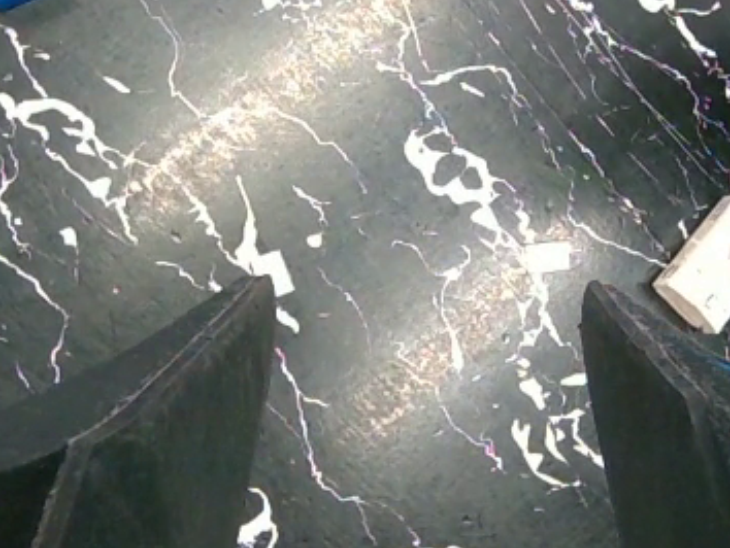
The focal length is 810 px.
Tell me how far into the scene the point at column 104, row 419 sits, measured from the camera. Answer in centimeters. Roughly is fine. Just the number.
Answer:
9
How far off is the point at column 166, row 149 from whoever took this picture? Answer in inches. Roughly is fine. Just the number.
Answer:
12
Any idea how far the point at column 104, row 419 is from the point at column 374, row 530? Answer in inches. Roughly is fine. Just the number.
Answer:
10
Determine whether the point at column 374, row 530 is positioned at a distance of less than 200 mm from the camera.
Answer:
No.
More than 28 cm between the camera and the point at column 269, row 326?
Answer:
No.
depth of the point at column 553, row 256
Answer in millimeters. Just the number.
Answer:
340
